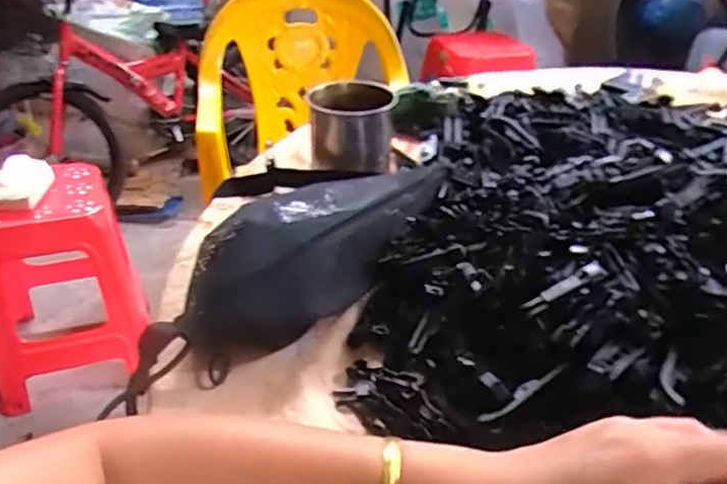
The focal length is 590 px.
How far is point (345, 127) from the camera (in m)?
0.622
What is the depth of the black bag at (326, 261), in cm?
50.5
